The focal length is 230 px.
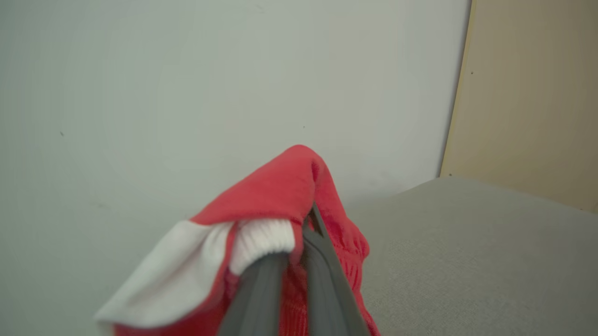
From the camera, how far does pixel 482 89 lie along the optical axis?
756 millimetres

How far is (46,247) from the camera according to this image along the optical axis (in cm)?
45.0

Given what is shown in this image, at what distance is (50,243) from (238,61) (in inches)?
21.99

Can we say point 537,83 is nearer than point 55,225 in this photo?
No

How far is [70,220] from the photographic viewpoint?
1.502 feet

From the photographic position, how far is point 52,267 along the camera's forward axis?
1.523 feet

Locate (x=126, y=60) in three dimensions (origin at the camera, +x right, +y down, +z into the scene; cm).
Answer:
(-32.7, -24.3, 42.7)

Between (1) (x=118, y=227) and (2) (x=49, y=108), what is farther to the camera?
(1) (x=118, y=227)

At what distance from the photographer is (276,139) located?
612 mm

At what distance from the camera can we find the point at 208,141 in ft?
1.766

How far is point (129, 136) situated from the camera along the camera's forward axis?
46.5 cm

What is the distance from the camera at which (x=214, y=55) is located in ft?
1.611

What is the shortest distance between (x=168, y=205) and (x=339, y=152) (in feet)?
1.629

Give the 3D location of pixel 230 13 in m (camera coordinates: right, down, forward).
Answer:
(-0.140, -0.370, 0.478)

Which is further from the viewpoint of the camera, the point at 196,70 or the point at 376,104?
the point at 376,104

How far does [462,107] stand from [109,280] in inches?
47.63

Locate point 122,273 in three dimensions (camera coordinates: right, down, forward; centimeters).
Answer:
(-41.5, 20.8, 53.4)

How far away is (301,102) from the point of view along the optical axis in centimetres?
61.1

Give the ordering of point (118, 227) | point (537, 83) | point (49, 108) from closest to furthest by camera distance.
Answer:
point (49, 108) < point (118, 227) < point (537, 83)

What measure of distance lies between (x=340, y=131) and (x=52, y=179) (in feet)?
2.248

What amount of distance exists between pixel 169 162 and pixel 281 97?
31.0cm

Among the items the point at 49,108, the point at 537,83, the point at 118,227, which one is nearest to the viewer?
the point at 49,108

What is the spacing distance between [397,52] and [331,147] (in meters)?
0.362
